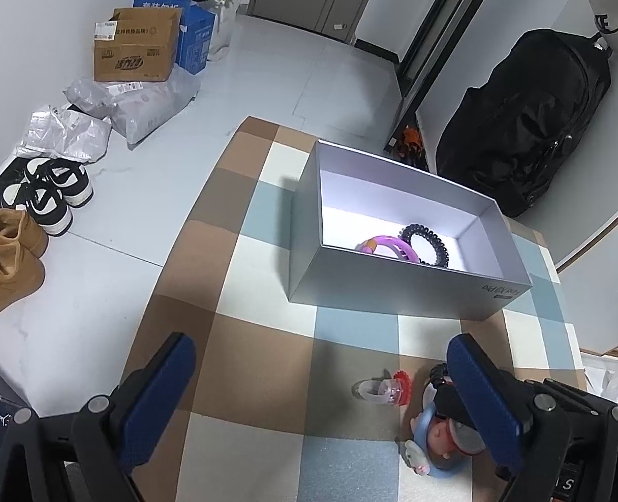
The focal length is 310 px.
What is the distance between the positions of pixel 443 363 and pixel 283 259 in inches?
5.66

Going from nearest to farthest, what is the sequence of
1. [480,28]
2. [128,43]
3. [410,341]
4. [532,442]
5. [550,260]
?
1. [532,442]
2. [410,341]
3. [550,260]
4. [128,43]
5. [480,28]

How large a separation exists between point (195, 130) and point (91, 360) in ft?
2.461

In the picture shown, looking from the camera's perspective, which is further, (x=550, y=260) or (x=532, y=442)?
(x=550, y=260)

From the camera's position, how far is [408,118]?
101.2 cm

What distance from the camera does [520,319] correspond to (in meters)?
0.263

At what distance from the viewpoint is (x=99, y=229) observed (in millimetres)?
626

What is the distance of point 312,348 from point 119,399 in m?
0.137

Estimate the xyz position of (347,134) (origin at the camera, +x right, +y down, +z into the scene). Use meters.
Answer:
(0.151, -0.460, 1.171)

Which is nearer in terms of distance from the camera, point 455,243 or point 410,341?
point 410,341

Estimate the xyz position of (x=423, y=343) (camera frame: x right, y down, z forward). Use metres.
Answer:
(0.085, 0.069, 0.216)

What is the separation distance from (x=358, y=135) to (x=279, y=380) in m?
1.170

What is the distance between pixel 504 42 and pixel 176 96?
1092 millimetres

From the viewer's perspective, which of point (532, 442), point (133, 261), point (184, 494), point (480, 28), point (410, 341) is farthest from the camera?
point (480, 28)

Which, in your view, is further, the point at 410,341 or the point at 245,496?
the point at 410,341

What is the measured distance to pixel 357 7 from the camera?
178.2 cm

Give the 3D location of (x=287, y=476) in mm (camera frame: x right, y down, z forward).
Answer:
(-13, 122, 137)

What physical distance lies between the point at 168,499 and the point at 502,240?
30.8 centimetres

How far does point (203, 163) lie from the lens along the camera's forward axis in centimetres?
84.9

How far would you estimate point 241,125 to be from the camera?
0.300 m

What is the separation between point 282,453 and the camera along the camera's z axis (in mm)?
145

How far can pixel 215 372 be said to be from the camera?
162 mm

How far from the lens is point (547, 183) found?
0.451 m
